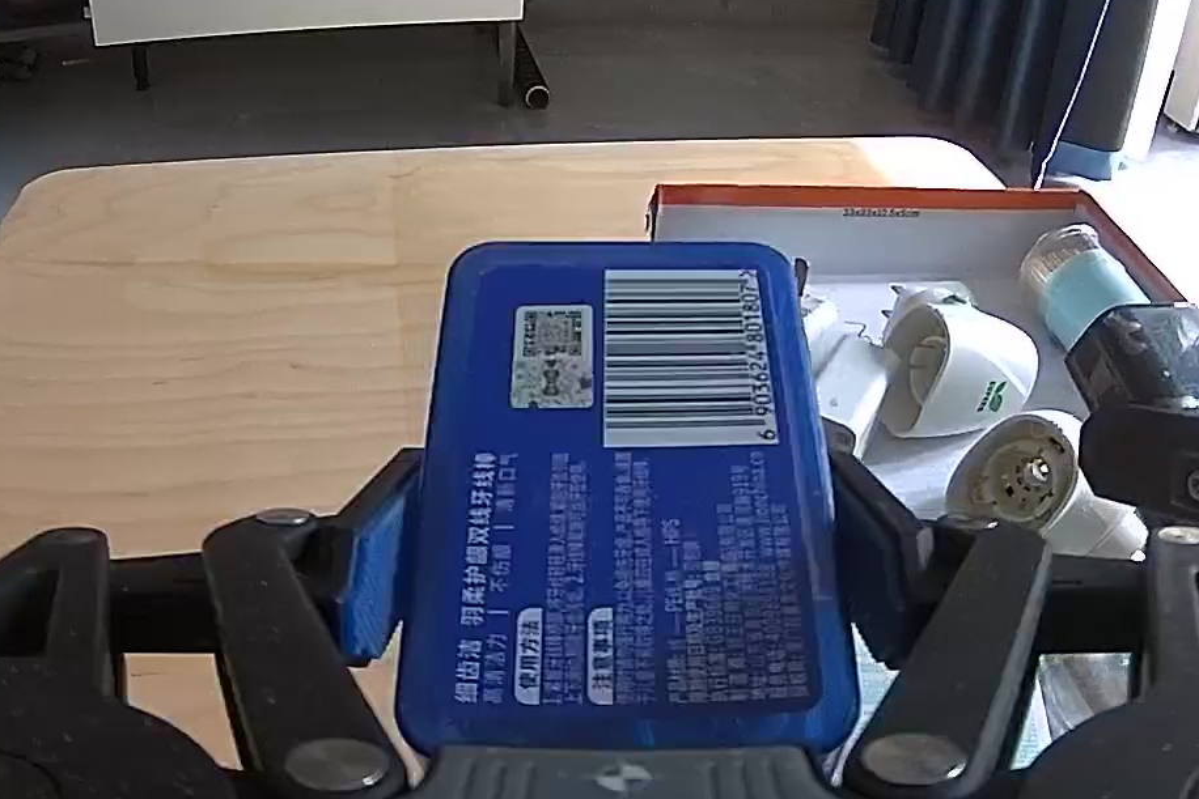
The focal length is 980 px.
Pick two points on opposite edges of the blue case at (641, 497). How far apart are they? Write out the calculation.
Real span ~ 5.3 cm
Edge pixels: (410, 498), (832, 497)
Span in the image = sqrt((832 - 410)**2 + (498 - 497)**2) = 422 px
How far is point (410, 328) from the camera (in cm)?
39.5
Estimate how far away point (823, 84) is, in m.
1.598
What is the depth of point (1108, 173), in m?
1.361
